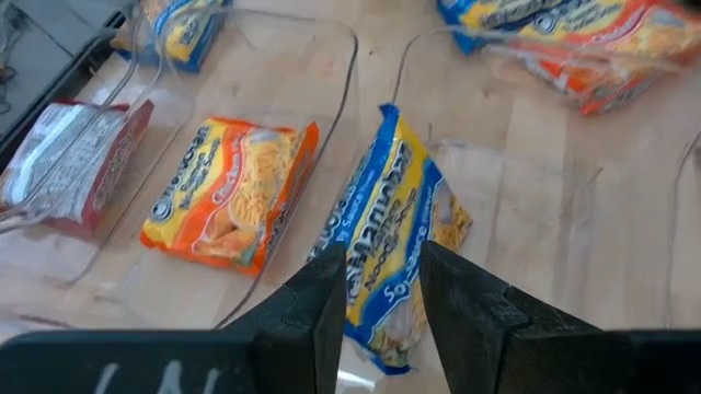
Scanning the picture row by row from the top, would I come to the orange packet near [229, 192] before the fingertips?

Yes

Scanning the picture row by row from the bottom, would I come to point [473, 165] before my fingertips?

No

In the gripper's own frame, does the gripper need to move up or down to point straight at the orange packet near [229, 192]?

Down

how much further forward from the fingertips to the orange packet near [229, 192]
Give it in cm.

17.0 centimeters

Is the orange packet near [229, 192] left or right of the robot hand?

Left

